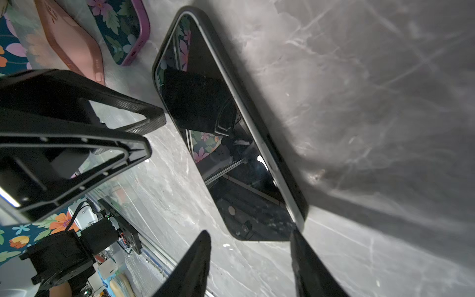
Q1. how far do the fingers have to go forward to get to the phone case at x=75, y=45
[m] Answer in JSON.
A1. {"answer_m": 0.183}

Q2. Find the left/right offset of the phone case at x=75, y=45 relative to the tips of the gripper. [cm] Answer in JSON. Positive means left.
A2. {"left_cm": 21.8}

